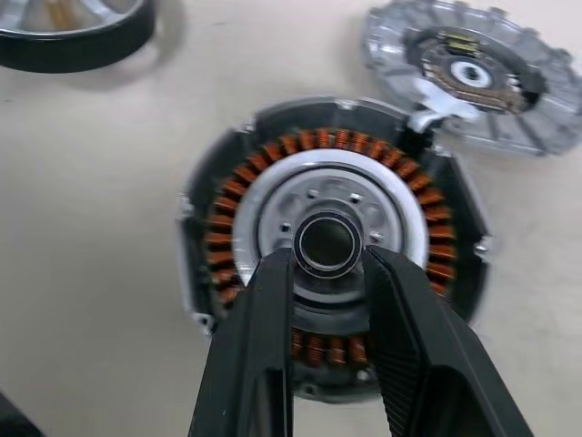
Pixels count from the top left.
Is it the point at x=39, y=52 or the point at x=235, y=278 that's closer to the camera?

The point at x=235, y=278

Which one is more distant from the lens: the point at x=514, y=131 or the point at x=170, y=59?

The point at x=170, y=59

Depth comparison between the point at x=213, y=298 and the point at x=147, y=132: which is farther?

The point at x=147, y=132

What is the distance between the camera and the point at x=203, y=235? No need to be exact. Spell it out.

Eleven centimetres

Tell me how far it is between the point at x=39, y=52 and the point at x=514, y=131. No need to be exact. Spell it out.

Seventeen centimetres

